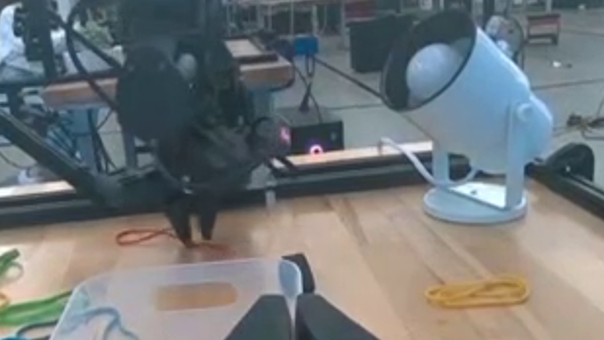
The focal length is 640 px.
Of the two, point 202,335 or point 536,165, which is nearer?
point 202,335

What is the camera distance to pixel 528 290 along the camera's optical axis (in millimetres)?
519

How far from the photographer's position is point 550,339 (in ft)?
1.468

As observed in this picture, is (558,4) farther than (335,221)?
Yes

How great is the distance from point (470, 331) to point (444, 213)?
224 mm

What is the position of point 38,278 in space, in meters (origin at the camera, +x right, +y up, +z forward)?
(-0.255, -0.104, 0.582)

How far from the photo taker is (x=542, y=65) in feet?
13.895

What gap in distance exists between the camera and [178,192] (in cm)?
60.5

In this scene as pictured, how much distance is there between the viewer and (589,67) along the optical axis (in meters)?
4.213

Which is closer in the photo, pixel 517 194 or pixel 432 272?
pixel 432 272

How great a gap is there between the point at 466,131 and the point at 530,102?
68mm

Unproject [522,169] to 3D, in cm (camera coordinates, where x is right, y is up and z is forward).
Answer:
(21.8, -0.1, 66.2)

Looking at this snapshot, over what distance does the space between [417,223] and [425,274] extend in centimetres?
12.5

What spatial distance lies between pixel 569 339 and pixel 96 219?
522 mm

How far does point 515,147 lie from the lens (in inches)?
25.47

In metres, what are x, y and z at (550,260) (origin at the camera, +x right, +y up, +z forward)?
(0.214, -0.080, 0.570)

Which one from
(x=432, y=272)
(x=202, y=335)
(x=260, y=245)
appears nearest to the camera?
(x=202, y=335)

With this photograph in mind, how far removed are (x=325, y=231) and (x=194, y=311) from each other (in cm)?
27.9

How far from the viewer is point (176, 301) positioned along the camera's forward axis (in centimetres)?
40.9

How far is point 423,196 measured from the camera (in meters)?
0.757

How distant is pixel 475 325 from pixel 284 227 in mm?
264

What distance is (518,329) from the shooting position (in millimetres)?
463

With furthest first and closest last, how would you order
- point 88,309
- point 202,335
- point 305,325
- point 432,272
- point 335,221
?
point 335,221 → point 432,272 → point 202,335 → point 88,309 → point 305,325
